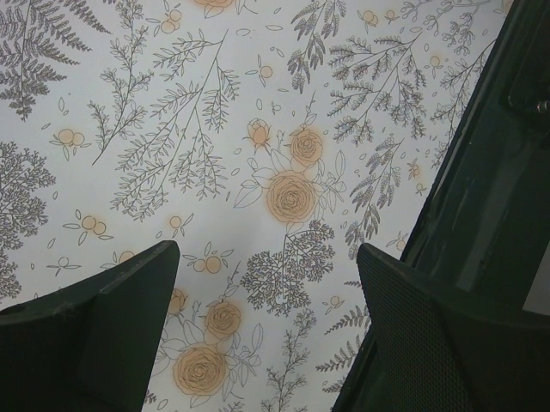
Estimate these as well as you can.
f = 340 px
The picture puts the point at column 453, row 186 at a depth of 293 mm.
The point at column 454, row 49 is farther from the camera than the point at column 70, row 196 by 59 mm.
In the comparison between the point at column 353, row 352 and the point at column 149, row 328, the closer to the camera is the point at column 149, row 328.
